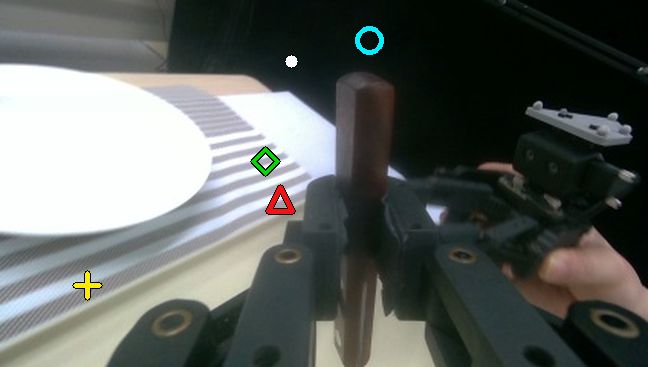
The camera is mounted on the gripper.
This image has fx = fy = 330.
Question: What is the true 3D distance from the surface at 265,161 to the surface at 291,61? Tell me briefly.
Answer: Looks like 71.8 centimetres.

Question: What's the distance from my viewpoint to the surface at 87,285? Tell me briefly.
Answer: Roughly 21.5 centimetres from the viewpoint.

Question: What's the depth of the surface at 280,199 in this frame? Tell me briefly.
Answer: Somewhere near 37.2 centimetres.

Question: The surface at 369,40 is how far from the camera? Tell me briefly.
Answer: It's roughly 88.9 centimetres from the lens.

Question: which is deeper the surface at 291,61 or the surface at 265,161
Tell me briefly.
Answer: The surface at 291,61 is more distant.

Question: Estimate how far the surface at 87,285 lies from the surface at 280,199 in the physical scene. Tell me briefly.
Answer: ~19.5 centimetres

